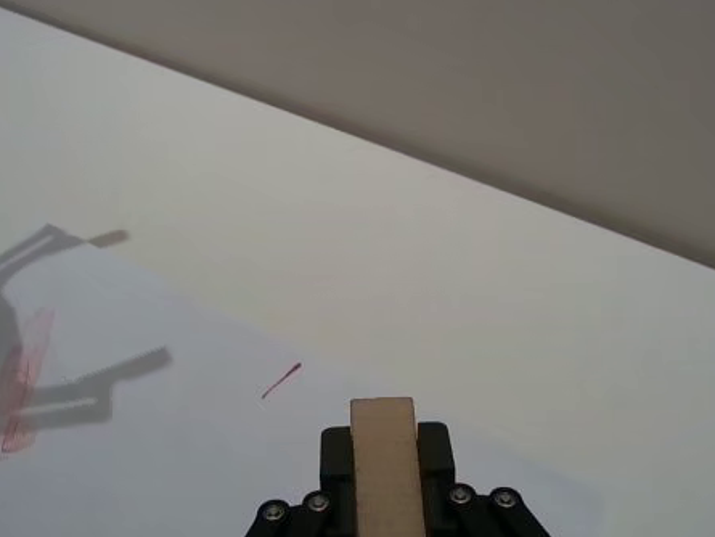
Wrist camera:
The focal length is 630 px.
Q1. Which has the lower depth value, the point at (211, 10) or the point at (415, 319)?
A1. The closer one is the point at (415, 319).

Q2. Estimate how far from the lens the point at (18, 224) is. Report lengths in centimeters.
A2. Estimated at 31.6cm.

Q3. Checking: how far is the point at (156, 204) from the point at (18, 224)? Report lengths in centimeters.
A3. 6.8cm

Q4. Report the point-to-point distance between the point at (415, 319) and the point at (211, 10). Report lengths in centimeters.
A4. 24.3cm

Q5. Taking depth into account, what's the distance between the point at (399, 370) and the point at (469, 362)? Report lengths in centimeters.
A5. 3.0cm or so.

